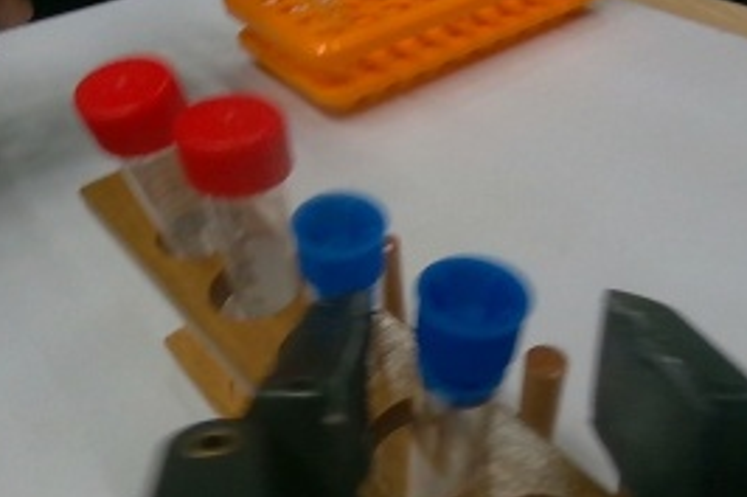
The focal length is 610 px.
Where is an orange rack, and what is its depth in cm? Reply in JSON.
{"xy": [360, 40], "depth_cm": 33.4}
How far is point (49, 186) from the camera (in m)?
0.335
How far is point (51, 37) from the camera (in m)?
0.474
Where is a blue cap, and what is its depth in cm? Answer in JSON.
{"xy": [476, 346], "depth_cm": 8.1}
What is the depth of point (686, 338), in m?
0.082
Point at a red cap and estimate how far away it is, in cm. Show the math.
Position in the image: (231, 133)
Endpoints: (180, 159), (286, 133)
Apparent size = √((286 − 180)² + (159 − 133)²) = 109 px
Physical size ≈ 1.9 cm
Distance = focal length × physical size ÷ apparent size = 610 × 1.9 ÷ 109 = 10.6 cm
